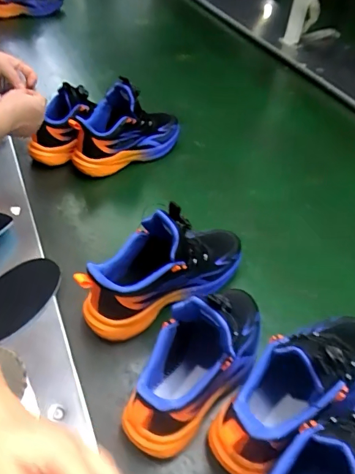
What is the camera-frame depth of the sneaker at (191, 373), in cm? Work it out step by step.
Opposite edges: (233, 288), (155, 458)
True size parallel to the image plane ≈ 20.9 cm
Apparent size = √((233 - 155)² + (458 - 288)²) = 187 px
Focal length ≈ 430 px
Depth = focal length × true size / apparent size = 430 × 20.9 / 187 = 48.1 cm
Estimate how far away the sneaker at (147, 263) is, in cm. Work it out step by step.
Opposite edges: (86, 324), (234, 233)
True size parallel to the image plane ≈ 23.9 cm
Apparent size = √((234 - 86)² + (324 - 233)²) = 174 px
Depth = focal length × true size / apparent size = 430 × 23.9 / 174 = 59.1 cm
